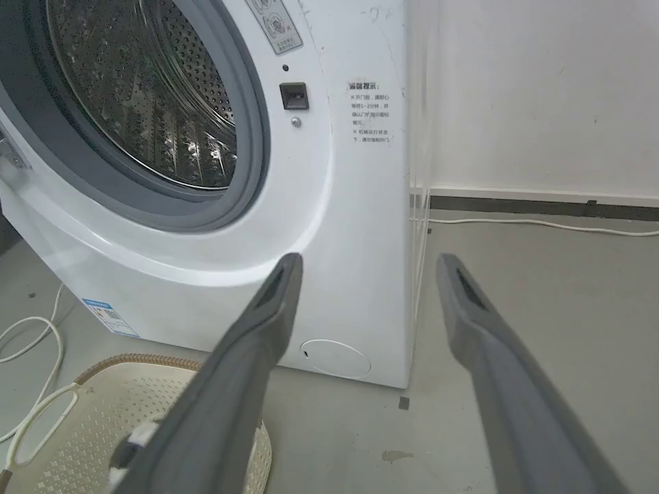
**Question:** Say the depth of the spot at pixel x=287, y=227.
**Answer:** 388 mm.

**Question:** Range to the spot at pixel x=6, y=366?
**Answer:** 748 mm.

**Question:** How far does the camera sit from the spot at pixel x=146, y=143?
**Answer:** 519 mm.

**Question:** does the camera sit more than 200 mm from the spot at pixel x=18, y=226
True or false?
**Answer:** True.

**Question:** The spot at pixel x=628, y=209 is how far from the camera?
**Answer:** 725 mm.

**Question:** depth of the spot at pixel x=481, y=186
**Answer:** 826 mm.

